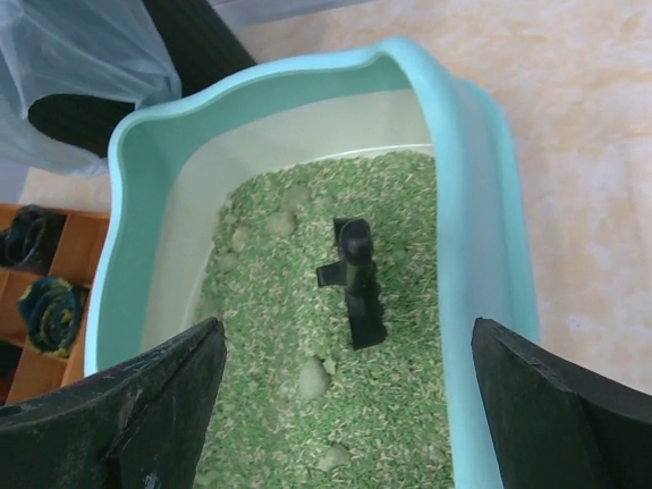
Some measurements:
Counting only the direction the gripper points, the bag at (69, 41) is ahead of the jaw tips by 0.21 meters.
From the hand's current position, the bag at (69, 41) is to the left.
